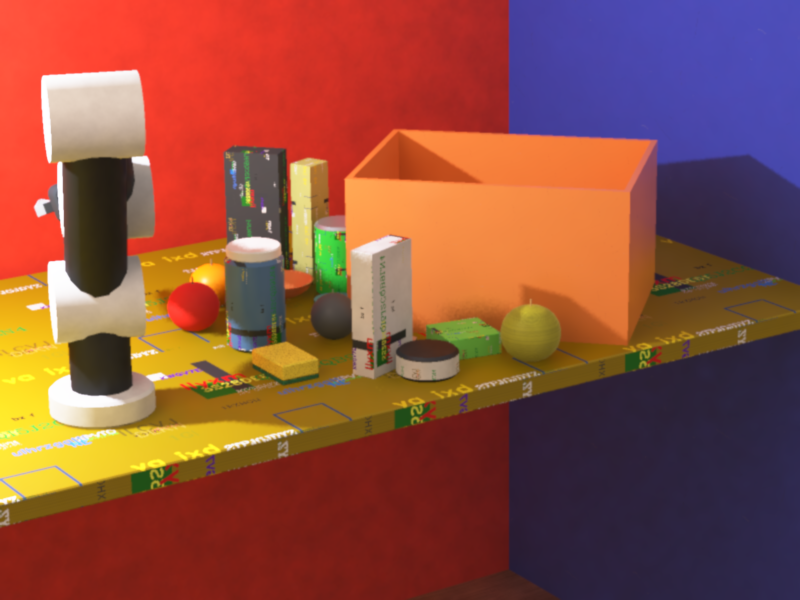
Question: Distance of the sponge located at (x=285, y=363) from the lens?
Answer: ~3.06 metres

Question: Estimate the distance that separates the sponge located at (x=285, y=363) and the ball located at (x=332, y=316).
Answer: ~0.16 metres

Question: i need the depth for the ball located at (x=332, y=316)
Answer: ~3.20 metres

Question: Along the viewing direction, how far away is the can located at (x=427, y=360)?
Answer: ~3.05 metres

